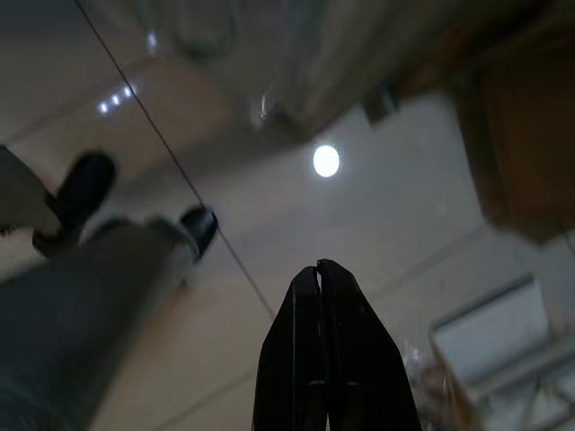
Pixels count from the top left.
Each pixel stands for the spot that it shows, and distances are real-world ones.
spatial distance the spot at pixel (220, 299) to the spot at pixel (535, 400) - 61.3 cm.
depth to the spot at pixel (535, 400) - 67.4 cm.
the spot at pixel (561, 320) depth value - 74.2 cm.
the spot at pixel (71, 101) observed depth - 62.4 cm.
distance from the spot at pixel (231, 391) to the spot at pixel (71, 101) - 59.8 cm.
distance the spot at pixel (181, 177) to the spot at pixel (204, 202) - 6.0 cm.
